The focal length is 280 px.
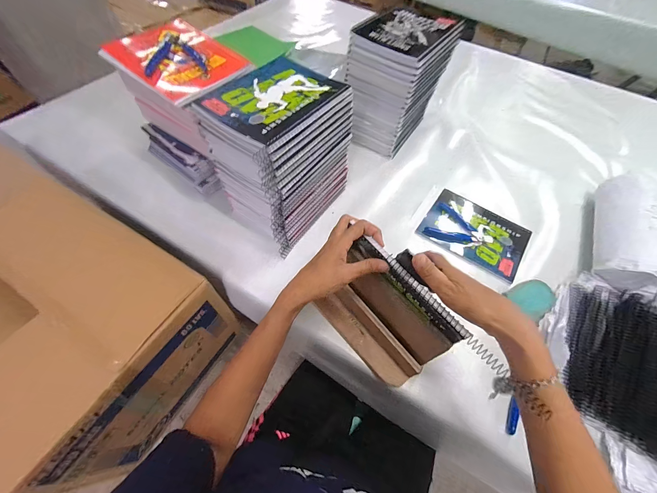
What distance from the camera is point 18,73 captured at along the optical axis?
2.527 feet

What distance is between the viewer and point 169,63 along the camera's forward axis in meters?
0.44

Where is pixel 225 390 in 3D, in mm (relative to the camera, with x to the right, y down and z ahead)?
(-119, 167, 324)

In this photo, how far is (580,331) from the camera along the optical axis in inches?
18.27

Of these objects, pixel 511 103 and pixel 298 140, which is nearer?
pixel 298 140

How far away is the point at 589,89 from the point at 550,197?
54.8 centimetres

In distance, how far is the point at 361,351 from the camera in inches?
17.29

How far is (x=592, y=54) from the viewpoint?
1821 millimetres

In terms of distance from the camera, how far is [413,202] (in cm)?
61.6

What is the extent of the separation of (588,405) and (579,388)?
22 mm

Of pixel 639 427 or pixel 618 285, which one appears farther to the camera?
pixel 618 285

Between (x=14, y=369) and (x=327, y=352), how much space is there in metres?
0.46

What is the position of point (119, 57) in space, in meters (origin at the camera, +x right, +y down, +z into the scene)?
(-0.321, -0.291, 0.429)

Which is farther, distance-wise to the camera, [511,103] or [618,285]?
[511,103]

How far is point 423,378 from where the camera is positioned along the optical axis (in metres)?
0.43

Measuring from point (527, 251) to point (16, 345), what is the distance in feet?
2.81

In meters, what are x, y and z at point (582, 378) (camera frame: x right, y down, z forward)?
(0.385, 0.200, 0.423)

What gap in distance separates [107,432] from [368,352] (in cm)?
39.2

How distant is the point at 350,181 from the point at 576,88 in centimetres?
84.9

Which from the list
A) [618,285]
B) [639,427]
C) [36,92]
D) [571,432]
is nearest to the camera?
[571,432]

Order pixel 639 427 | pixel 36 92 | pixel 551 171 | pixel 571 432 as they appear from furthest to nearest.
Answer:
pixel 36 92 > pixel 551 171 > pixel 639 427 > pixel 571 432

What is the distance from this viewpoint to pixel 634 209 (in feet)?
1.70

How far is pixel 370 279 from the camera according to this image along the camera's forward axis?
421mm
